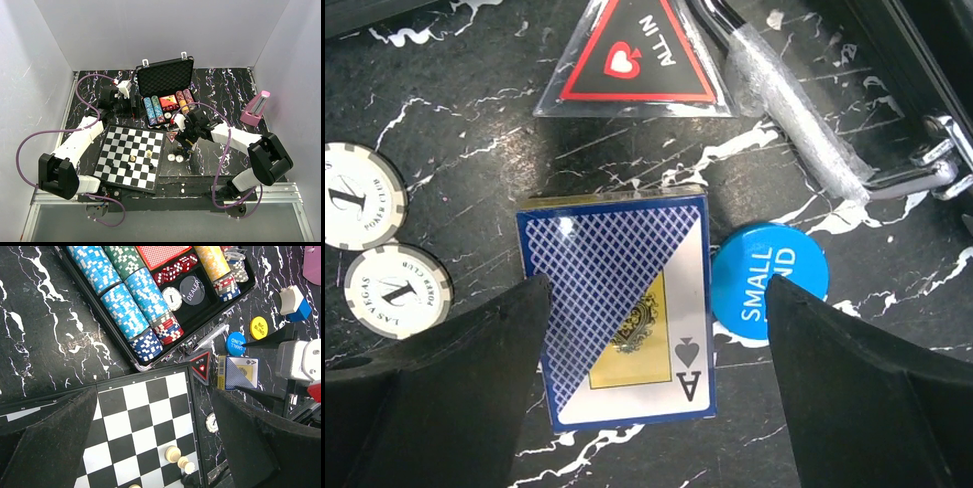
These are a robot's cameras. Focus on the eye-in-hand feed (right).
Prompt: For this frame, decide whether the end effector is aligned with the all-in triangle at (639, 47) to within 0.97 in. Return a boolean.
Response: false

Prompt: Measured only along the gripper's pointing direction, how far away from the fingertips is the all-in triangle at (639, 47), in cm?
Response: about 5.6 cm

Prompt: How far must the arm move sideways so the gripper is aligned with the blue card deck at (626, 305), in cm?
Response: left 1.0 cm

